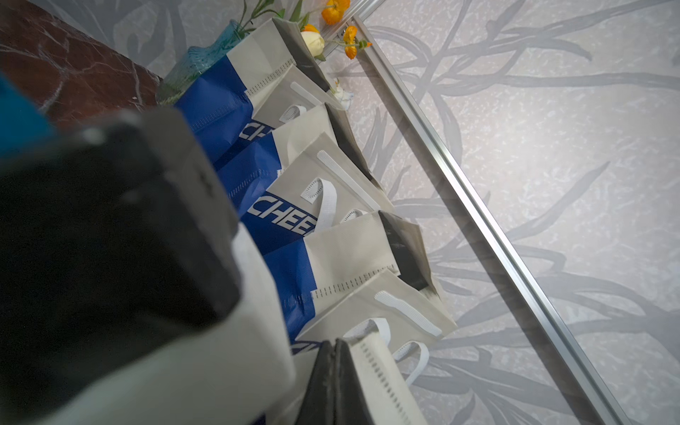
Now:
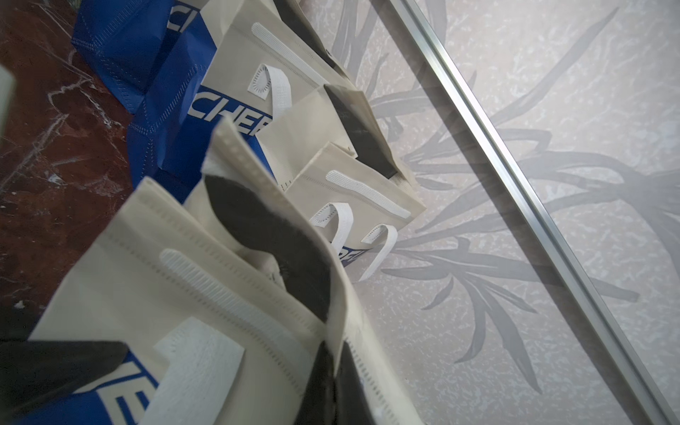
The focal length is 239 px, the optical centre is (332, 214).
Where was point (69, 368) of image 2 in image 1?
moved
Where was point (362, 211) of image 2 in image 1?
[396, 326]
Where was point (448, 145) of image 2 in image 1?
[466, 252]
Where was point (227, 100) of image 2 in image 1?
[282, 202]
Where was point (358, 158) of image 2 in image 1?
[400, 277]
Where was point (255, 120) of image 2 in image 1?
[299, 219]
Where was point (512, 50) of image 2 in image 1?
[521, 180]
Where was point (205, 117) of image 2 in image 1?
[260, 214]
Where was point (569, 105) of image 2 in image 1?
[578, 233]
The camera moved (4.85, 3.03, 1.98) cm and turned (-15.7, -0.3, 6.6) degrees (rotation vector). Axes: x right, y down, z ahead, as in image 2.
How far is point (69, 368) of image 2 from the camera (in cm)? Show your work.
Same point in image 1: it moved, so can't triangulate
Depth by eye ≈ 9.1 cm
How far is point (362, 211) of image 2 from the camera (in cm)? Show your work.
Same point in image 1: (396, 326)
Lens distortion: small, but non-square pixels can throw off triangulation
Depth by eye ≈ 23.3 cm
